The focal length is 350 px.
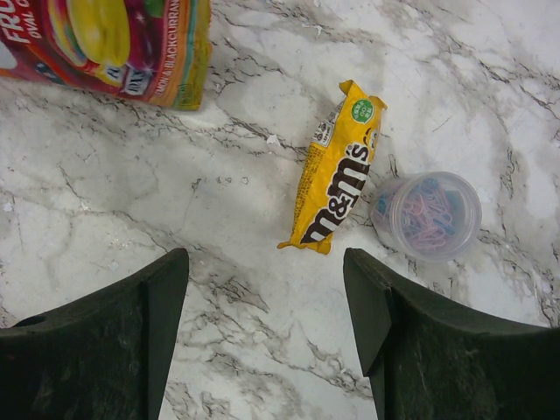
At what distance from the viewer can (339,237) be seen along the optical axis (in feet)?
0.88

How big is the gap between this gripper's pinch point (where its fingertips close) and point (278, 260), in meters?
0.12

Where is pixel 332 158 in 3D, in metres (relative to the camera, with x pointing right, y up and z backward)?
(0.034, 0.035, -0.231)

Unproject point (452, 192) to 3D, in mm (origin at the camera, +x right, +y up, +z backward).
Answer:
(115, 13, -231)

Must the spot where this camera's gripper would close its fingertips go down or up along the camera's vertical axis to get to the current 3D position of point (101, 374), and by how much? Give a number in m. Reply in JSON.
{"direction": "down", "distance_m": 0.017}

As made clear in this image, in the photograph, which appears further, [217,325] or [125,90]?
[217,325]

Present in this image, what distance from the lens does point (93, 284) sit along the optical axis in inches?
9.81

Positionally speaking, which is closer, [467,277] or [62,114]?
[62,114]

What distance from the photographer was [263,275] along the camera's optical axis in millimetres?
263

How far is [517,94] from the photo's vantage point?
28.1 centimetres

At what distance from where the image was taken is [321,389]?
27.3 centimetres

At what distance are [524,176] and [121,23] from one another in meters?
0.31

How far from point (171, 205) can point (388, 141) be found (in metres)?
0.17

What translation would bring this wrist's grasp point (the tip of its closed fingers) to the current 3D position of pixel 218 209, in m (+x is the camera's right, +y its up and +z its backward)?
(-0.040, 0.020, -0.108)

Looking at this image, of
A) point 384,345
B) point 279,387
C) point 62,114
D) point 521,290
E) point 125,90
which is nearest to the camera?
point 384,345

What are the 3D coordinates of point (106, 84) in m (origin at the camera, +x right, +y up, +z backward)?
(-0.106, 0.077, -0.207)

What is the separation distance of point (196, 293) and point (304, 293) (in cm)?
8.2

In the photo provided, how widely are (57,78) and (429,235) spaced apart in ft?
0.85

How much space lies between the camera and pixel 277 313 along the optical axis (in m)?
0.27

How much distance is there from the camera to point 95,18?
0.17 meters

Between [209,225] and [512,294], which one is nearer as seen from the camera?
[209,225]

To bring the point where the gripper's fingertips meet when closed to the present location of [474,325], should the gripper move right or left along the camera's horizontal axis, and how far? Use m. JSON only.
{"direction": "right", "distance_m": 0.044}

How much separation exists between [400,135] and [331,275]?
0.12 m

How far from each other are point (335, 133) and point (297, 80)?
6.1 cm

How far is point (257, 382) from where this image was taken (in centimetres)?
26.7

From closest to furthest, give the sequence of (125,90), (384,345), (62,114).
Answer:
(384,345) < (125,90) < (62,114)

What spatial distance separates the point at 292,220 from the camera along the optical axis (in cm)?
26.4
